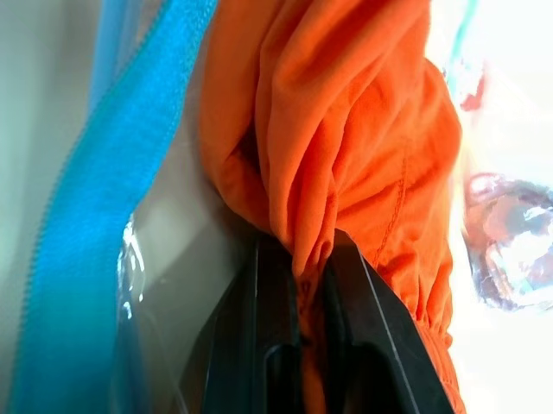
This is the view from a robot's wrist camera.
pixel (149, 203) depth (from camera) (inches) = 3
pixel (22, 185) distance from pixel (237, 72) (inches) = 2
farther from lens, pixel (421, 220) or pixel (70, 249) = pixel (421, 220)
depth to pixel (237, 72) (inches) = 3
